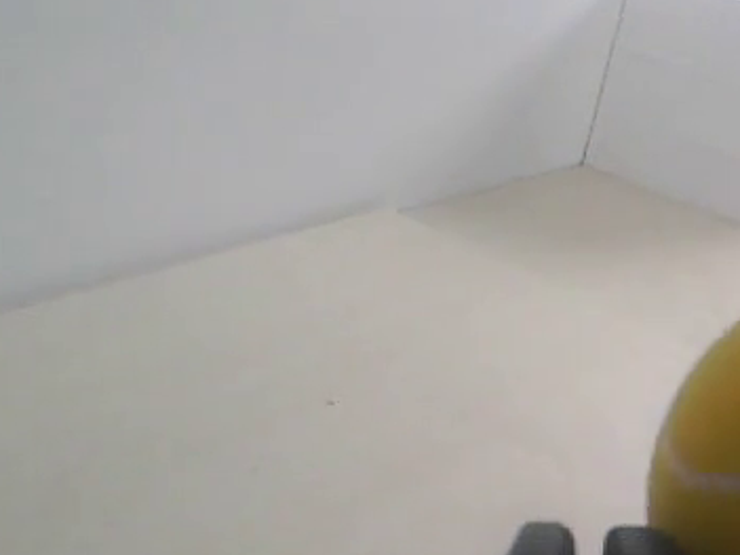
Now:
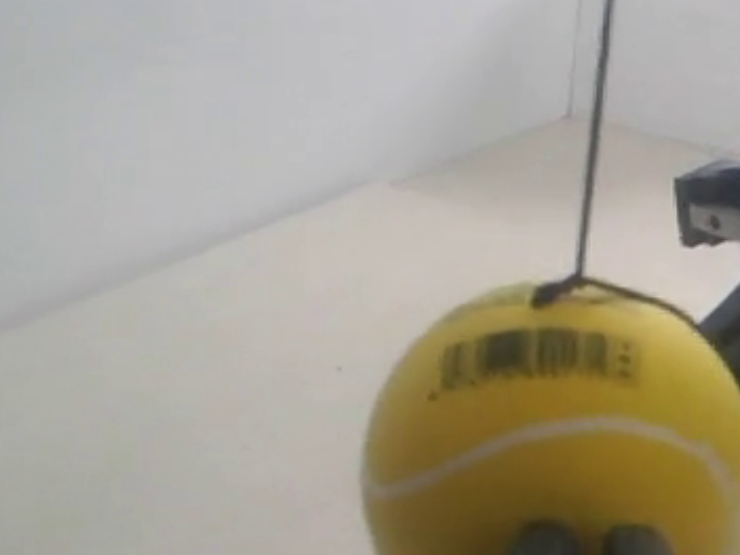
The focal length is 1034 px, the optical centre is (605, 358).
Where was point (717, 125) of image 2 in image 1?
[731, 195]
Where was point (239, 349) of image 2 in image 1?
[233, 366]
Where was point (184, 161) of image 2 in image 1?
[201, 163]
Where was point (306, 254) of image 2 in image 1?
[311, 273]
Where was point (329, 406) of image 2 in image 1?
[323, 440]
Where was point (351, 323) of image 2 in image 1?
[351, 354]
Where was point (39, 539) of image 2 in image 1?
[2, 552]
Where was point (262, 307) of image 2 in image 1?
[261, 324]
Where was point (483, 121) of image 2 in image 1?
[501, 159]
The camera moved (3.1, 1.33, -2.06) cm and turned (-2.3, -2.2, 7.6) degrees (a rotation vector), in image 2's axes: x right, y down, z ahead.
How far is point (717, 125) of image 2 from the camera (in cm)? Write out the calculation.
Same point in image 1: (731, 195)
Lens distortion: small
Without the rotation = (731, 195) rotated by (2.3, 2.2, -7.6) degrees = (747, 133)
Parallax in x = 747 - 717 = 30 px
Pixels from centre = 747 - 605 = 142 px
Depth = (focal length · move right - pixels from centre · move ahead) / parallax = (1034 · 3.1 - 142 · (-2.06)) / 30 = (3205.4 - (-292.52)) / 30 = 3497.92 / 30 = 116.6 cm
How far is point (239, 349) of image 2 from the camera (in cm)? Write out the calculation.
Same point in image 1: (233, 366)
Lens distortion: small
Without the rotation = (233, 366) rotated by (2.3, 2.2, -7.6) degrees = (279, 371)
Parallax in x = 279 - 239 = 40 px
Pixels from centre = 279 - 605 = -326 px
Depth = (focal length · move right - pixels from centre · move ahead) / parallax = (1034 · 3.1 - (-326) · (-2.06)) / 40 = (3205.4 - 671.56) / 40 = 2533.84 / 40 = 63.3 cm
